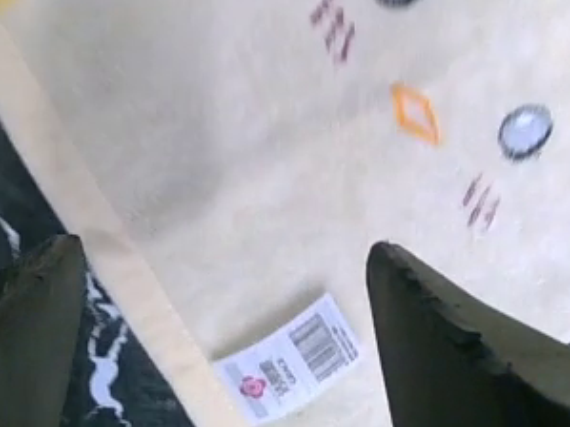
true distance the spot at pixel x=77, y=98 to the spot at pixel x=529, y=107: 6.1 inches
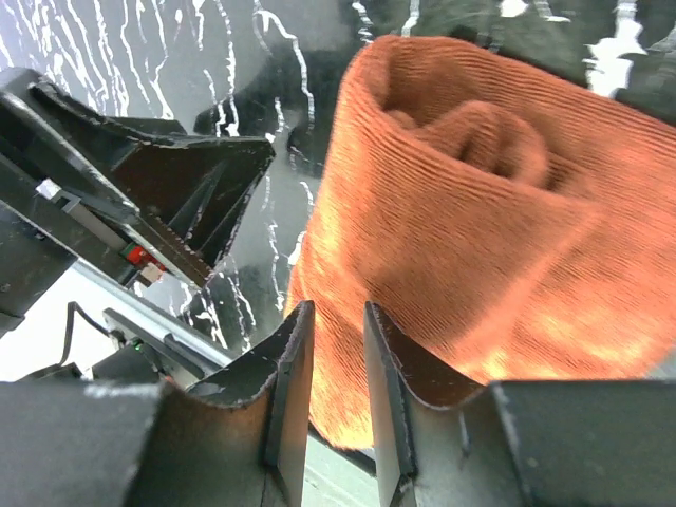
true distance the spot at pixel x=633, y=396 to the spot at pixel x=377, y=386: 3.1 inches
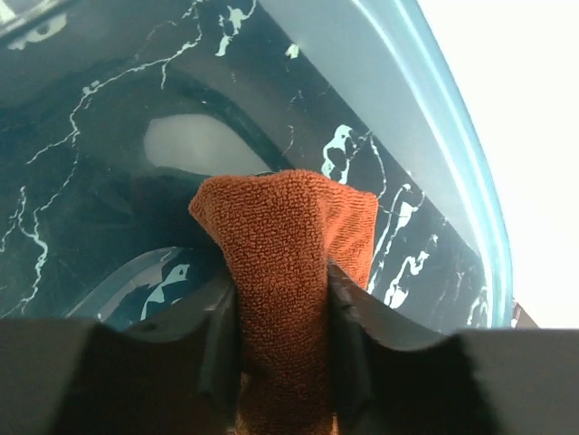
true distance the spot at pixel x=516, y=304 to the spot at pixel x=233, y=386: 15.0 inches
